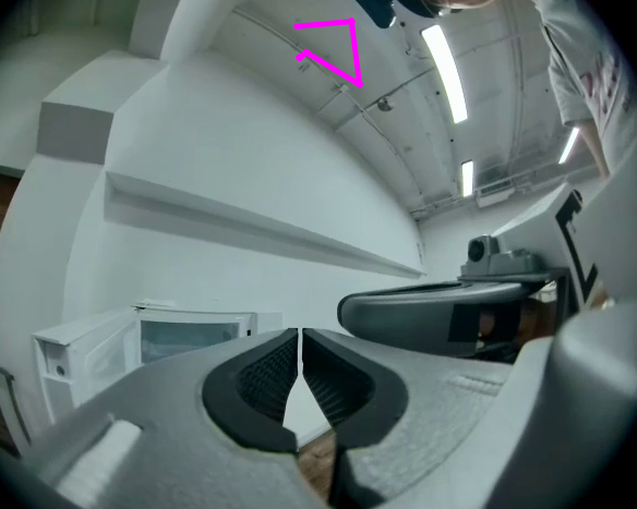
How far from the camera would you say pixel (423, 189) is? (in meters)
Approx. 3.35 m.
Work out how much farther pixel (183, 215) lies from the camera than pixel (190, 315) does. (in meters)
Approx. 0.30 m.
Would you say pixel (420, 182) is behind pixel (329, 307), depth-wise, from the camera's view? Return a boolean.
True
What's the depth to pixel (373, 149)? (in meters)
Approx. 2.23 m.
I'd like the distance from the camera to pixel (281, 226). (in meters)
Approx. 0.97 m.
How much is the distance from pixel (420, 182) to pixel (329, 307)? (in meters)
Approx. 3.49 m.
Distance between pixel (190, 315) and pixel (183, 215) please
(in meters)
Approx. 0.57 m.
